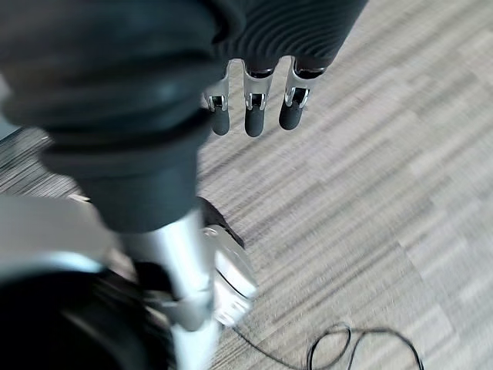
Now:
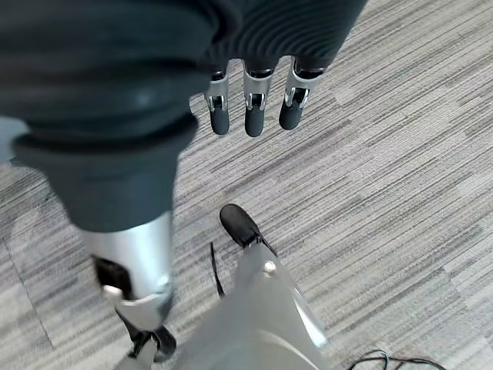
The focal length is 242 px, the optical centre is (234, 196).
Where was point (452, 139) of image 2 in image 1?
[403, 119]
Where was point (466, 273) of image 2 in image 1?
[420, 245]
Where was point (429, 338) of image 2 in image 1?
[388, 308]
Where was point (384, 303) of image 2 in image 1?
[346, 278]
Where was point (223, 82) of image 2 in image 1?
on the gripper
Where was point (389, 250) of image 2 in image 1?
[348, 229]
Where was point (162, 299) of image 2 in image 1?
moved
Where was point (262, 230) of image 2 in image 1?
[228, 220]
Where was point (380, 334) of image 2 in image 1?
[342, 308]
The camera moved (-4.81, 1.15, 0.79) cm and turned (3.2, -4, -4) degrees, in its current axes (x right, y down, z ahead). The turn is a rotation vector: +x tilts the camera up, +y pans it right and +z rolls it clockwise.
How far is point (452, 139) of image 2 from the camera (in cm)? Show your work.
Match in image 1: (403, 119)
Lens distortion: small
Without the rotation = (403, 119) rotated by (-3.2, 4, 4) degrees = (431, 143)
Shift in x = 431 - 452 = -21 px
Pixels from centre = 431 - 234 = 197 px
Depth = (focal length * move right - pixels from centre * move ahead) / shift = (242 * (-4.81) - 197 * 0.79) / (-21) = (-1164.02 - 155.63) / (-21) = -1319.65 / (-21) = 62.8 cm
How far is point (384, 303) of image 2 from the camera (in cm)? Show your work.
Match in image 1: (346, 278)
Lens distortion: small
Without the rotation = (346, 278) rotated by (-3.2, 4, 4) degrees = (363, 305)
Shift in x = 363 - 384 = -21 px
Pixels from centre = 363 - 234 = 129 px
Depth = (focal length * move right - pixels from centre * move ahead) / shift = (242 * (-4.81) - 129 * 0.79) / (-21) = (-1164.02 - 101.91) / (-21) = -1265.93 / (-21) = 60.3 cm
